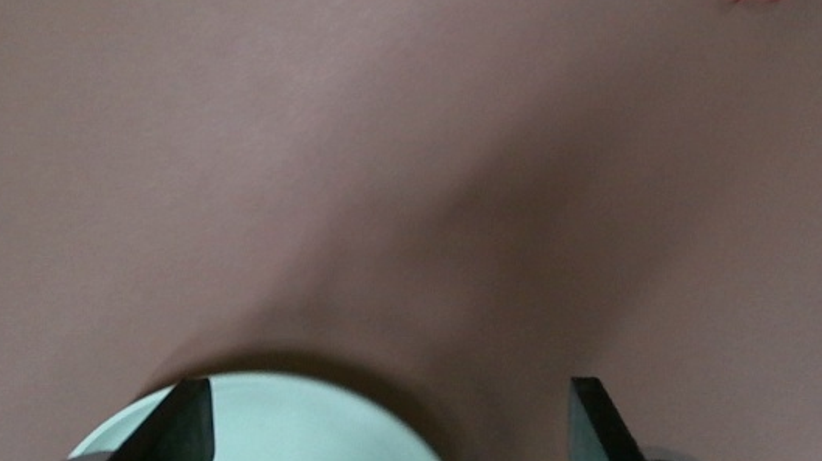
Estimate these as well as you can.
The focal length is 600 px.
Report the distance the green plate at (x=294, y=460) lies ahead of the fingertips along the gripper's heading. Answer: 10.8 cm
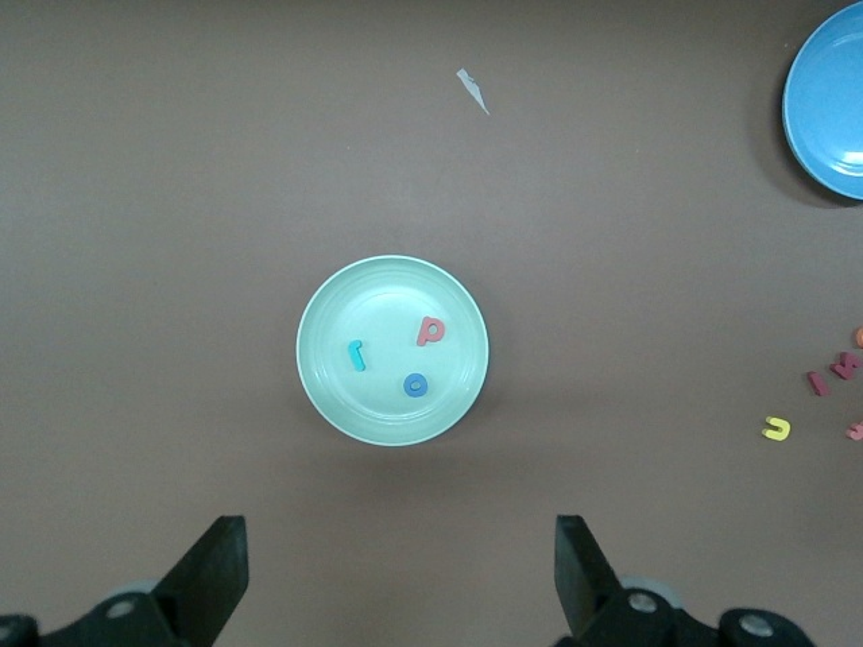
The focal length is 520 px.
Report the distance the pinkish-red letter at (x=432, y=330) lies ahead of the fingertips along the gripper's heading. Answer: 39.4 cm
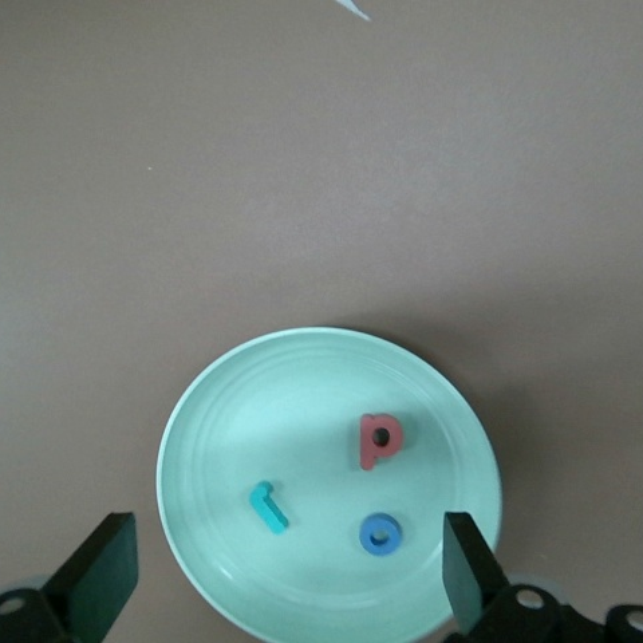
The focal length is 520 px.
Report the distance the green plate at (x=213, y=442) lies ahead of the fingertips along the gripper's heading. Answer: 15.0 cm
